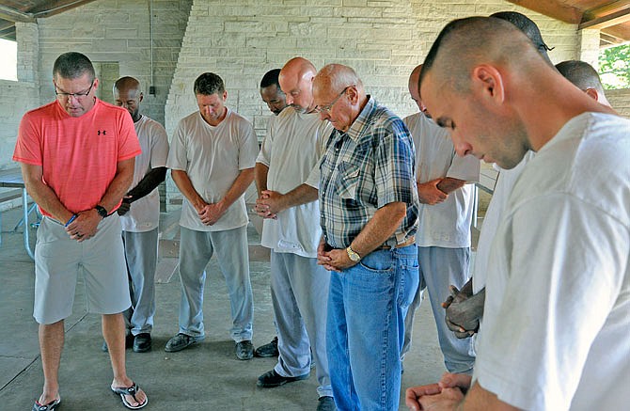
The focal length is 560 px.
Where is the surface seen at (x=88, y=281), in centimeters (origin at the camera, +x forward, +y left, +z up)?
(272, 110, -37)

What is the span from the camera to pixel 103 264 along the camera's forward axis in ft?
8.91

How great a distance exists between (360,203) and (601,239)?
142cm

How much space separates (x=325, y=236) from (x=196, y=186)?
140 cm

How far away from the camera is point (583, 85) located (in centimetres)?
184

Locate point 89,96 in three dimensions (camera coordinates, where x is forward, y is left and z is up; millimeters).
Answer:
(2617, 1053, 510)

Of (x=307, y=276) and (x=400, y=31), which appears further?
(x=400, y=31)

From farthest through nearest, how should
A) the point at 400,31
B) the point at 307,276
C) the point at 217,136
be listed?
the point at 400,31, the point at 217,136, the point at 307,276

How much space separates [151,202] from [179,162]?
34 cm

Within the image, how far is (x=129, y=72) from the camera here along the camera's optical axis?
8844 millimetres

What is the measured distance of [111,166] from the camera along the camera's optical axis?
271 cm

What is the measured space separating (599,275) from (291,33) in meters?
7.32

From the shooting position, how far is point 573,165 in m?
0.71

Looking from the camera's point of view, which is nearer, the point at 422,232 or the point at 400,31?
the point at 422,232

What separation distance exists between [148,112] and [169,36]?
126 cm

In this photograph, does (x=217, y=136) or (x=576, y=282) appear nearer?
(x=576, y=282)

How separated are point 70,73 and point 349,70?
1.28 m

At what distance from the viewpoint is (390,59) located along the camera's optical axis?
7.55 meters

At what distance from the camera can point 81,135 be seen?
2615mm

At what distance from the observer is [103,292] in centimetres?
272

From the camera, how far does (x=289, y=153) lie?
2.93 meters

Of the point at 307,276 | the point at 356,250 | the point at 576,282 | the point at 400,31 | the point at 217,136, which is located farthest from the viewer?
the point at 400,31

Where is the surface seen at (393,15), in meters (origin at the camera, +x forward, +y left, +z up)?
(7.50, -1.05, 2.54)
